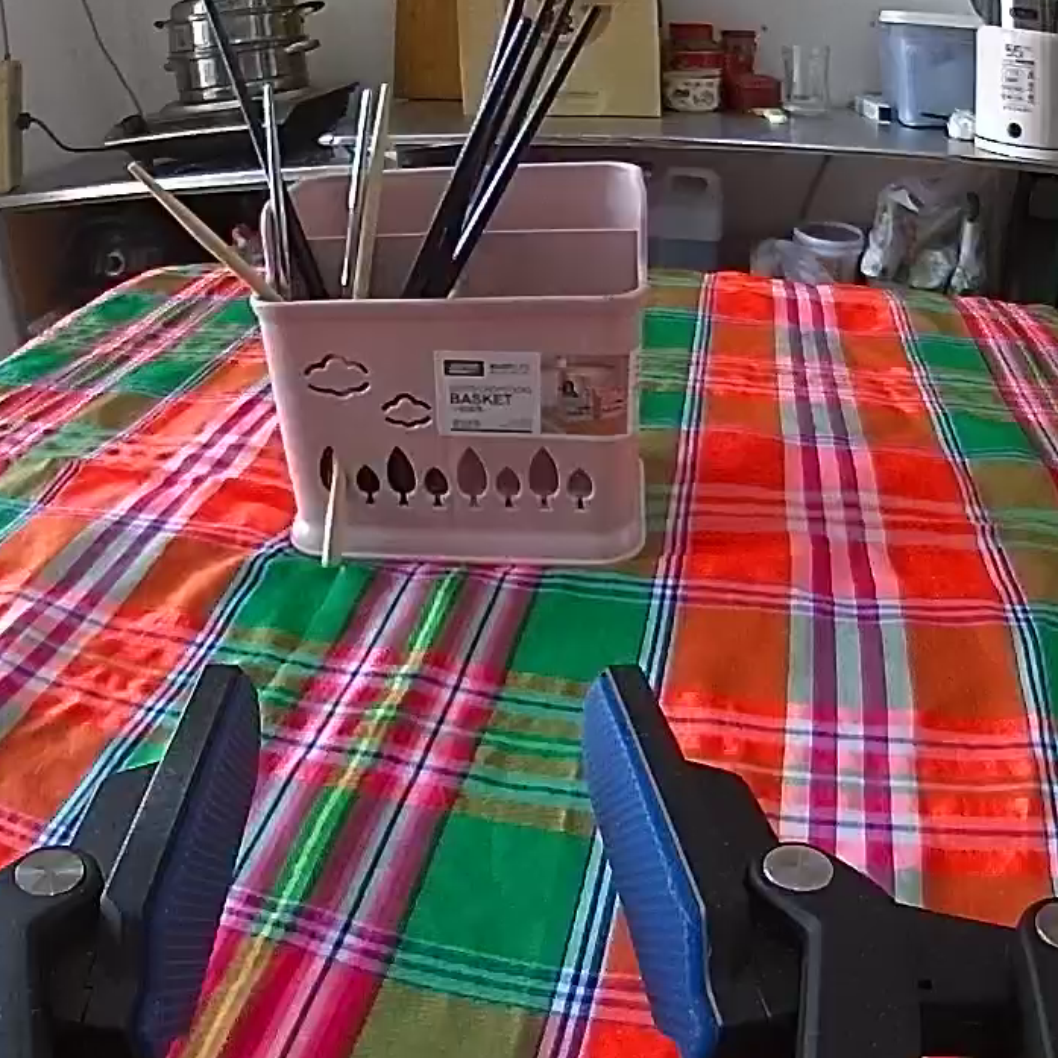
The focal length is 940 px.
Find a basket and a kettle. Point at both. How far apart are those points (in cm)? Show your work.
Basket: at (483, 421), depth ≈ 34.8 cm
Kettle: at (1031, 113), depth ≈ 98.1 cm
Offset in the image plane ≈ 90.9 cm
Depth offset = 98.1 - 34.8 = 63.3 cm
Distance = sqrt(offset in the image plane^2 + depth offset^2) = sqrt(90.9^2 + 63.3^2) = 110.8 cm
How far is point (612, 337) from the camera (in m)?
0.323
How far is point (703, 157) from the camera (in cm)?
149.3
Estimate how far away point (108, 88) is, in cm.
172.7
